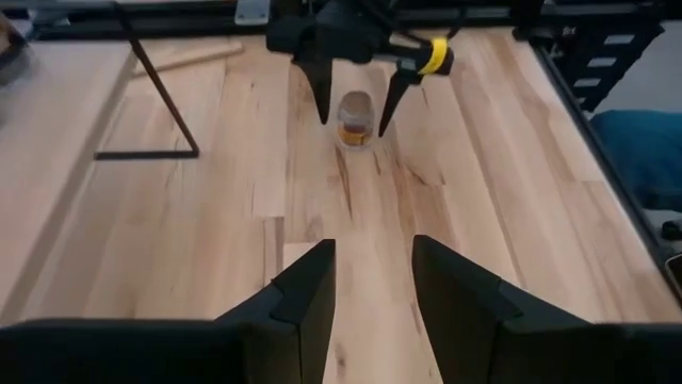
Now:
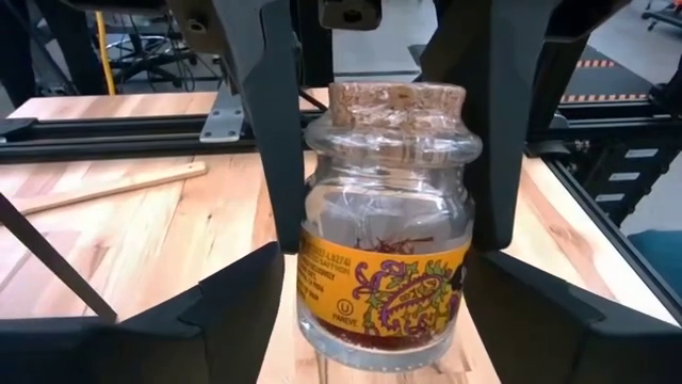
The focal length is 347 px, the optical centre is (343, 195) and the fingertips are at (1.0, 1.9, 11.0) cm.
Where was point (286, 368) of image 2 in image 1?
[321, 180]
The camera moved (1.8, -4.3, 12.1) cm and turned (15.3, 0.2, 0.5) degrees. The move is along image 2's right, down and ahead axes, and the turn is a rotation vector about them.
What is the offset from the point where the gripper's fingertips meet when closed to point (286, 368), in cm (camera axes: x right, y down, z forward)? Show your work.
In image 1: (321, 180)
Lens distortion: small
Corrected for the turn = (321, 180) rotated by (-15.3, -0.2, -0.5) degrees = (319, 274)
Parallax in y = 274 - 368 = -94 px
Pixels from centre = 274 - 195 = 79 px
Depth = (focal length * move down - pixels from centre * move ahead) / parallax = (347 * (-4.3) - 79 * 12.1) / (-94) = (-1492.1 - 955.9) / (-94) = -2448 / (-94) = 26.0 cm
Right of the camera = (x - centre x) * depth / focal length = (286 - 343) * 26.0 / 347 = -4.3 cm
Down from the camera = (y - centre y) * depth / focal length = (368 - 195) * 26.0 / 347 = 13.0 cm
From the fingertips = (right, down, depth) - fingertips = (-4.3, 13.0, 26.0) - (1.0, 1.9, 11.0) = (-5.3, 11.1, 15.0) cm
Would the fingertips close on that exact spot? no
